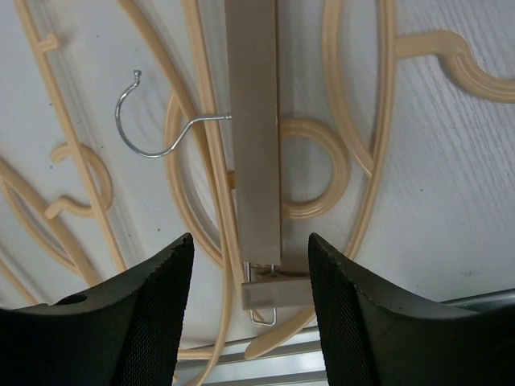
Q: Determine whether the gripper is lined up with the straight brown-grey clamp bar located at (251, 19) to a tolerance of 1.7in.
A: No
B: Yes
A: A
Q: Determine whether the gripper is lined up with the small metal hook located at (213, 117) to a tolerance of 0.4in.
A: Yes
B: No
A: B
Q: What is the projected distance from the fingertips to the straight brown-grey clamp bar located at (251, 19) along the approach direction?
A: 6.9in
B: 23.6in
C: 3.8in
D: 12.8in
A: C
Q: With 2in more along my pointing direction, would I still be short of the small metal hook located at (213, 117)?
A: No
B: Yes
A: B
